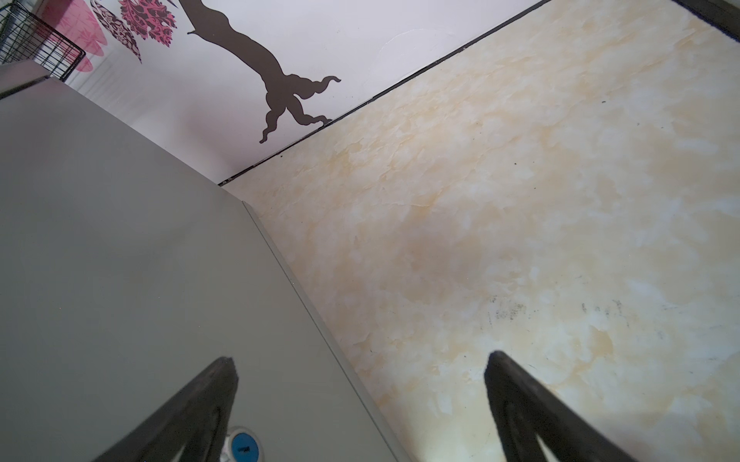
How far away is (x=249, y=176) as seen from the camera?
656 millimetres

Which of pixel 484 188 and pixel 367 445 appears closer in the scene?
pixel 367 445

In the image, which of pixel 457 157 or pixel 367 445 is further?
pixel 457 157

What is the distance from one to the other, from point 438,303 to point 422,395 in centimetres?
8.4

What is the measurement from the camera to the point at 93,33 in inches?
18.47

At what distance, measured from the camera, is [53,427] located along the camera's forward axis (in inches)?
3.73

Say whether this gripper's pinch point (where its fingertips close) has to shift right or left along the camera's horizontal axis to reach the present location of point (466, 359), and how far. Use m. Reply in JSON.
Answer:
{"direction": "right", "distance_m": 0.102}

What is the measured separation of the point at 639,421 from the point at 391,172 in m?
0.34

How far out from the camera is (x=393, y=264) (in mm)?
333

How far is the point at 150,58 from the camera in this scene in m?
0.51

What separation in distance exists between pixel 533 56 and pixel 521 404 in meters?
0.44

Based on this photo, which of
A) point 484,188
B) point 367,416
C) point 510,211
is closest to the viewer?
point 367,416

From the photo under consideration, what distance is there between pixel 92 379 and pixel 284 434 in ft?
0.35

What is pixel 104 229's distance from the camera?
0.19 metres

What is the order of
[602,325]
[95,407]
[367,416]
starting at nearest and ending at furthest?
[95,407], [602,325], [367,416]

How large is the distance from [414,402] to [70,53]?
76.6cm

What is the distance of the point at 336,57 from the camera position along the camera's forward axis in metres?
0.51

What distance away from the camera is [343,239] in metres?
0.40

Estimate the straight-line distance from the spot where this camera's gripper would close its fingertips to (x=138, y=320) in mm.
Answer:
144

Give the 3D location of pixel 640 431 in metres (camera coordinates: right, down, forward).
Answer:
(0.191, 0.135, 0.176)

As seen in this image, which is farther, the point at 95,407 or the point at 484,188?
the point at 484,188

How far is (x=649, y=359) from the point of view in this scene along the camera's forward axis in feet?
0.62

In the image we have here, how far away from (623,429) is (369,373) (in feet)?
0.67

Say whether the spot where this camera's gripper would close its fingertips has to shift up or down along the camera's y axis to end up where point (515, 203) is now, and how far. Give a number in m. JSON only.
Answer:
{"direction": "up", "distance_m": 0.067}

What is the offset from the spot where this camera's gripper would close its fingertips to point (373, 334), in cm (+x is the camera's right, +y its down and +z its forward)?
(1.7, 7.6, 21.0)

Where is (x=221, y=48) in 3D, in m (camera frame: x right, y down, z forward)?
(-0.267, -0.308, 0.500)

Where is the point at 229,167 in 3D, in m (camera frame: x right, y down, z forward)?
(-0.362, -0.135, 0.721)
